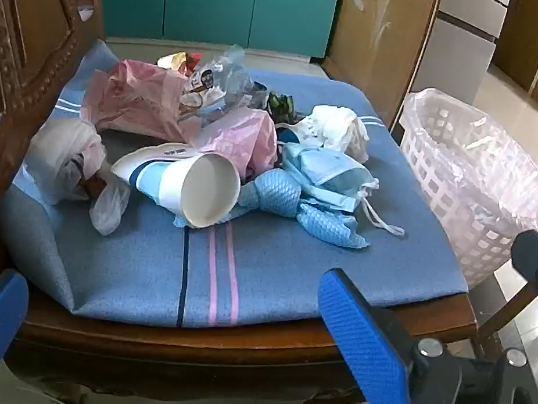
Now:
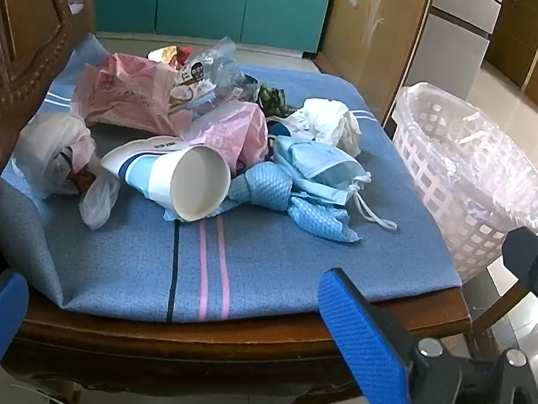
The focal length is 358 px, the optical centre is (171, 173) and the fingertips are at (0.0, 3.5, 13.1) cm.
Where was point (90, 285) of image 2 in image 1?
[100, 290]
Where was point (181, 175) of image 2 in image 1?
[191, 182]
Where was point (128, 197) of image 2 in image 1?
[138, 203]
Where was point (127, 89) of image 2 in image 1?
[137, 95]
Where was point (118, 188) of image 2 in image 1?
[128, 195]
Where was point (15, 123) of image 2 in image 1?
[26, 129]
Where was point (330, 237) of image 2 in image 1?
[338, 243]
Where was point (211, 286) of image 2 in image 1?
[220, 291]
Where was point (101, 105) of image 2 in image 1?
[111, 111]
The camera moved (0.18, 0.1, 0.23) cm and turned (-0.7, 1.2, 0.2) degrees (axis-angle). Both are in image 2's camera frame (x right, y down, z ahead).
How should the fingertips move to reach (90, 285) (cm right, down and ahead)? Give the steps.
In image 1: (100, 290)
Lens distortion: small
With the camera's turn undone = (100, 290) rotated by (0.7, -1.2, -0.2) degrees = (93, 286)
Shift in x = 93 - 90 = 3 px, too small to triangulate
Depth ≈ 22.5 cm
Right of the camera ≈ -5.4 cm
Down from the camera ≈ 7.4 cm
Offset = (right, down, depth) - fingertips = (-5.4, 7.4, 22.5) - (0.0, 3.5, 13.1) = (-5.4, 3.9, 9.4) cm
Between the fingers? no
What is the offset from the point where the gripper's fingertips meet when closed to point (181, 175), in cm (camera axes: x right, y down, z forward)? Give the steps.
In image 1: (191, 182)
Lens distortion: small
With the camera's turn undone = (191, 182) rotated by (0.7, -1.2, -0.2) degrees = (184, 178)
Shift in x = 184 - 181 = 3 px, too small to triangulate
Depth ≈ 23.4 cm
Right of the camera = (x - centre x) · depth / focal length = (181 - 171) · 23.4 / 358 = 0.7 cm
Down from the camera = (y - centre y) · depth / focal length = (175 - 173) · 23.4 / 358 = 0.1 cm
Offset = (right, down, depth) - fingertips = (0.7, 0.1, 23.4) - (0.0, 3.5, 13.1) = (0.7, -3.4, 10.3) cm
Between the fingers? no
